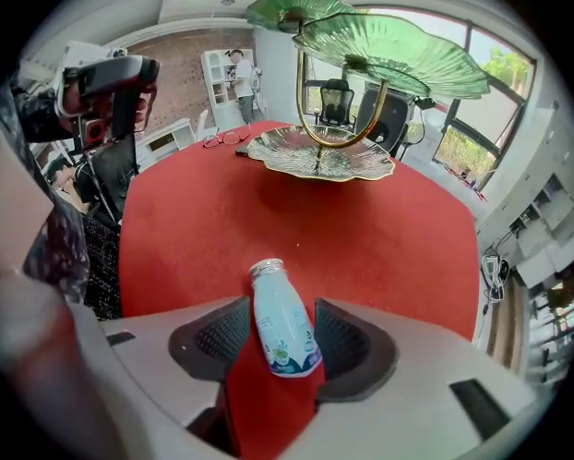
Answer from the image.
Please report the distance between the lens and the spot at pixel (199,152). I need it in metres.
0.344

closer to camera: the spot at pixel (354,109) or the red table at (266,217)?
red table at (266,217)

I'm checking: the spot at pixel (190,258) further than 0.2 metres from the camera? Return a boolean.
False

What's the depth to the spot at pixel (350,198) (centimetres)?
20.1

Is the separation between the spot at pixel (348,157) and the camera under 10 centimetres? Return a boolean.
False

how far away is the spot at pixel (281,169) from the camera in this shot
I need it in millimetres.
160

